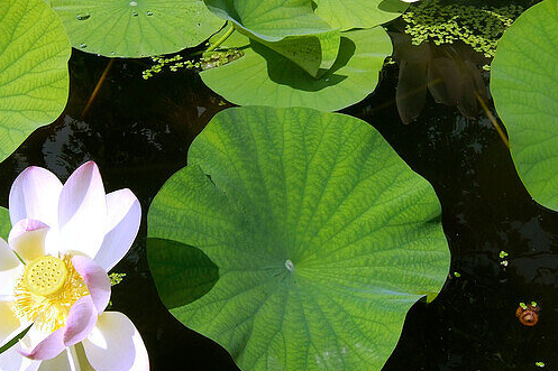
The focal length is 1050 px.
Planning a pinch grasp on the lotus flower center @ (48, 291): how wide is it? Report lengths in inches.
2.4 inches.
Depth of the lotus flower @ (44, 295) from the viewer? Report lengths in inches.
31.8 inches.
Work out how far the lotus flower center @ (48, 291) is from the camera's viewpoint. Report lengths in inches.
31.7 inches.
